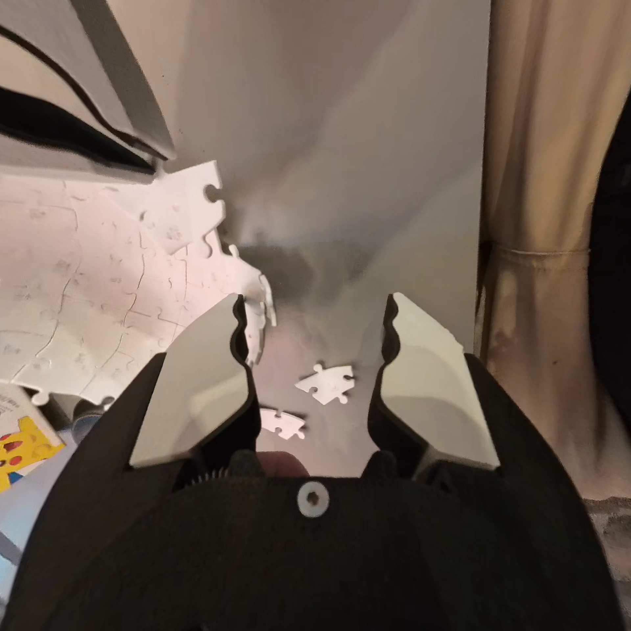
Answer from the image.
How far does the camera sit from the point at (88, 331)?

Roughly 12.3 cm.

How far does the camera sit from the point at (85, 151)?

Roughly 6.2 cm.

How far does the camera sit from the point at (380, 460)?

Roughly 5.8 cm.

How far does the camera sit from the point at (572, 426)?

Roughly 16.1 cm.

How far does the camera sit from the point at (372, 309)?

Roughly 15.3 cm.

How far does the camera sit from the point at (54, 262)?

Roughly 11.2 cm.

